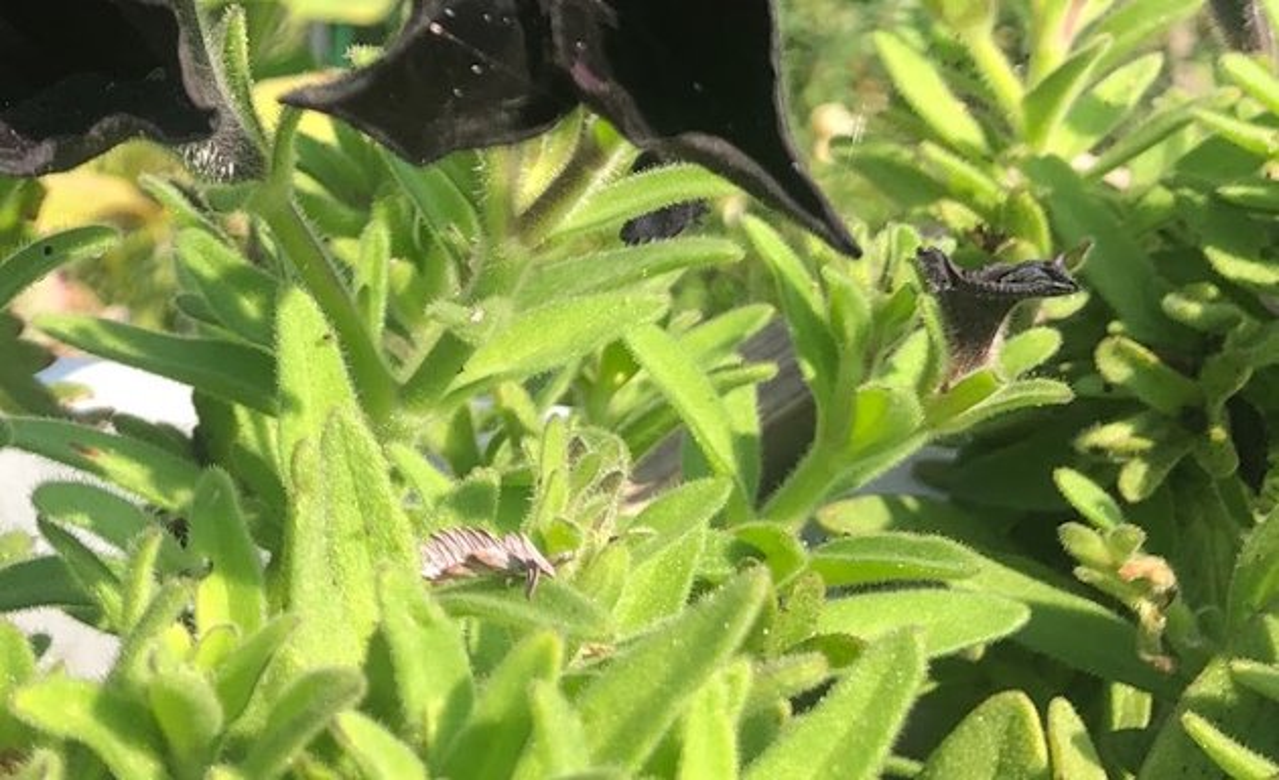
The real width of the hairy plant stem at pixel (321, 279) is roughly 0.5 centimeters.
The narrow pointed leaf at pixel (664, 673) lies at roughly 27.9 centimeters from the camera.
